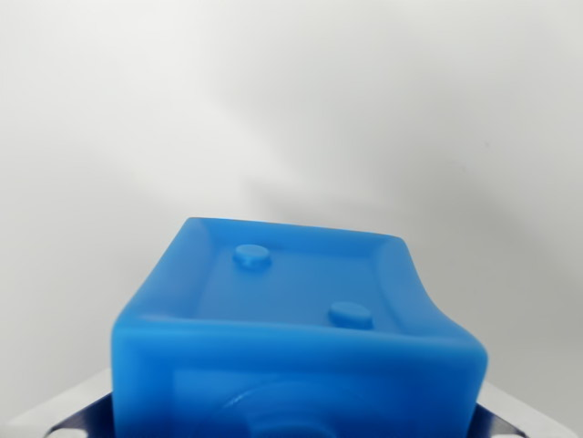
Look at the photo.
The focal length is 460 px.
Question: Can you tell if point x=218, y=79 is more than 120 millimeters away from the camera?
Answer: Yes

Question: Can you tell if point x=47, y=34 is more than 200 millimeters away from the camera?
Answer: No

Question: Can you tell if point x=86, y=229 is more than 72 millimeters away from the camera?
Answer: Yes

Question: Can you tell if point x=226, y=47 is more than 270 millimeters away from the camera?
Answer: No

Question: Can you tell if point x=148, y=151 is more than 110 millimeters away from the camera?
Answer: Yes

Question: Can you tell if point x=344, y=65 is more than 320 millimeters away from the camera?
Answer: No

